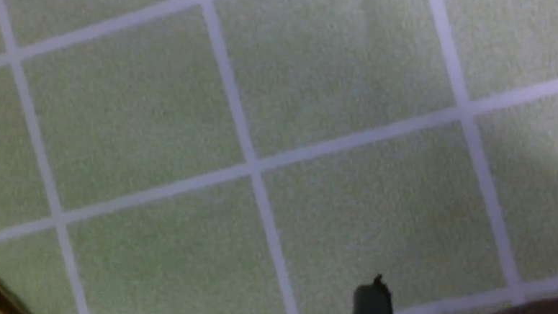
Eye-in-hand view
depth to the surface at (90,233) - 160 millimeters
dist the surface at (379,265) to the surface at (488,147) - 36 millimeters
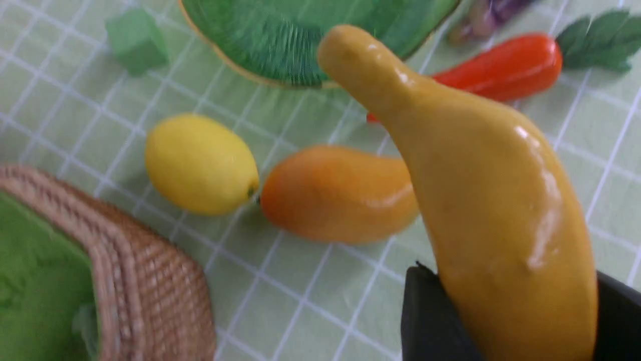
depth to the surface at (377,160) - 291 millimeters
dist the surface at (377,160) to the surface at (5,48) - 368 millimeters
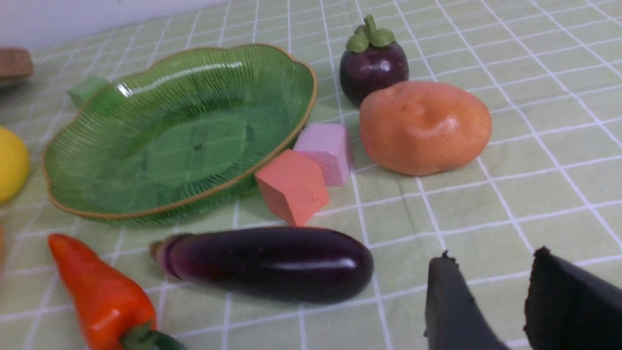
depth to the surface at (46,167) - 379 millimeters
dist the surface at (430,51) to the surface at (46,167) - 384 millimeters
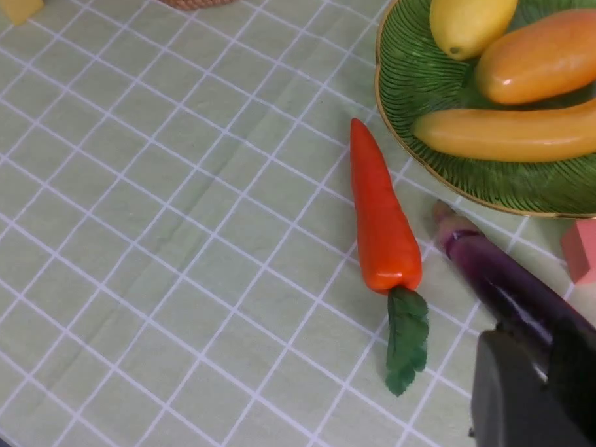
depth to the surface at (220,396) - 410 millimeters
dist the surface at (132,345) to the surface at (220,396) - 76 millimeters
